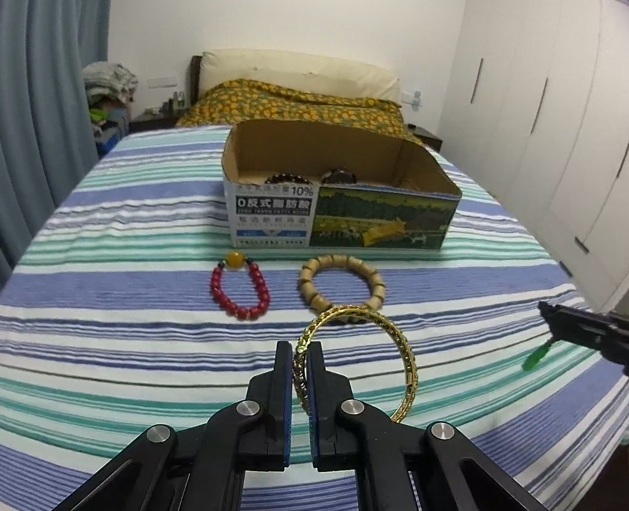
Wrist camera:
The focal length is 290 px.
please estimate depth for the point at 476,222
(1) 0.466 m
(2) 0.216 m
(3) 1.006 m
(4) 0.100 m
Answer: 1
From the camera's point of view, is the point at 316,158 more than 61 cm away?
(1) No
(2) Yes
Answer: 1
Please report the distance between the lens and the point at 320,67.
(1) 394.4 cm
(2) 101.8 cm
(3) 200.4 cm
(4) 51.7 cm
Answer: 3
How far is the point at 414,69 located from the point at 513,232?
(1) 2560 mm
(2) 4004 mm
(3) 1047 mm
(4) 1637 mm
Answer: 1
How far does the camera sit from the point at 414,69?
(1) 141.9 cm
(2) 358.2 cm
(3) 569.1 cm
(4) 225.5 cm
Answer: 4
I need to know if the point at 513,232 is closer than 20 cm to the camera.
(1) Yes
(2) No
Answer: 2
